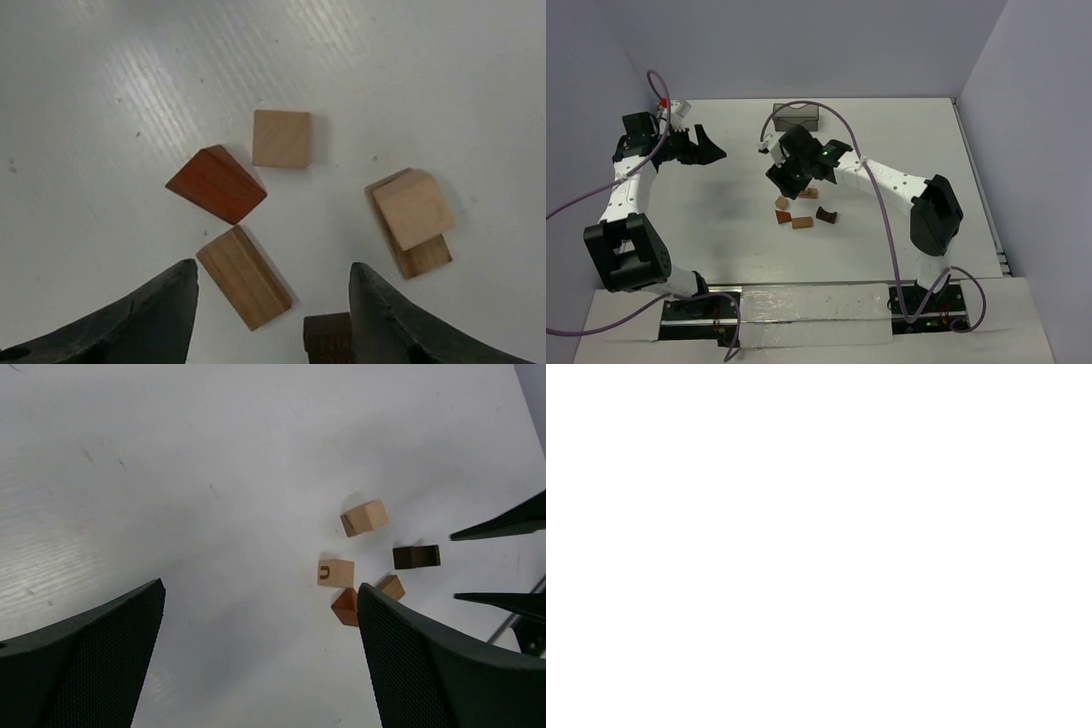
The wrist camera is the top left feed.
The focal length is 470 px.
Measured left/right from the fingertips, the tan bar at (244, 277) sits 2.2 centimeters to the left.
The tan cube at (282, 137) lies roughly 11.2 centimeters from the fingertips.
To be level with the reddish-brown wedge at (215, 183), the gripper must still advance 9.6 centimeters.
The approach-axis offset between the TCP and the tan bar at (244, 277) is 6.8 centimeters.
